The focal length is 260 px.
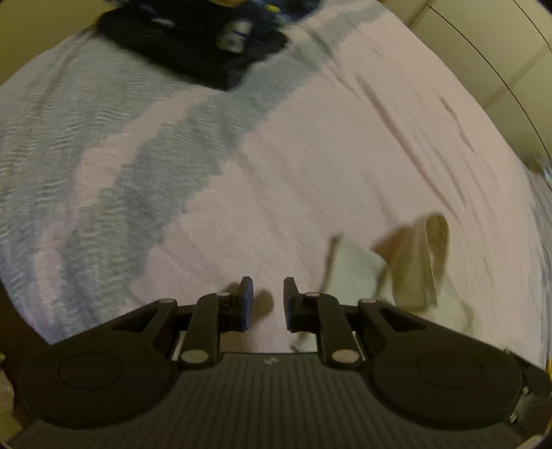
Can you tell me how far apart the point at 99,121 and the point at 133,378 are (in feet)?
0.747

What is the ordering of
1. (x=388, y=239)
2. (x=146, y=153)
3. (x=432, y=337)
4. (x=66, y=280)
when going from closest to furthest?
(x=432, y=337) < (x=66, y=280) < (x=146, y=153) < (x=388, y=239)

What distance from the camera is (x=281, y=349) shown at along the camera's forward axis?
0.190 meters

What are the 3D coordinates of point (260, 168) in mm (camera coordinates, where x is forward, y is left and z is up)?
(233, 12, 59)

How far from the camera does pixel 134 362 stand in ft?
0.178

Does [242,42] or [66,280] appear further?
[242,42]

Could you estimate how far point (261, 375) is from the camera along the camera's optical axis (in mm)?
56

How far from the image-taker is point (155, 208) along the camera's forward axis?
18.4cm

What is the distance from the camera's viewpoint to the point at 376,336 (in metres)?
0.074

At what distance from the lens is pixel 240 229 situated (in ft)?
0.688

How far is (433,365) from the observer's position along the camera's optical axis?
51 millimetres

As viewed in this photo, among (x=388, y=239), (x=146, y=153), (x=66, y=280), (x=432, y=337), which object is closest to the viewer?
(x=432, y=337)

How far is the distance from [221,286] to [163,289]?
0.045m

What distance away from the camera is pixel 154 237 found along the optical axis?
179mm

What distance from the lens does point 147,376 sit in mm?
50

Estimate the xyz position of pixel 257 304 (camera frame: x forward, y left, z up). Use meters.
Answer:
(0.197, 0.013, -0.058)

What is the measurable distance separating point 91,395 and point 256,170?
0.215m

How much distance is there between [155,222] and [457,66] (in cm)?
192.7

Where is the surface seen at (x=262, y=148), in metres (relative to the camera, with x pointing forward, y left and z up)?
(0.239, 0.011, 0.080)

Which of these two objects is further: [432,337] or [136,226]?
[136,226]

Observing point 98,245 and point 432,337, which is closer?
point 432,337

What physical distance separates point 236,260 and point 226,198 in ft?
0.174

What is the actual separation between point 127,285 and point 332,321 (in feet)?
0.485
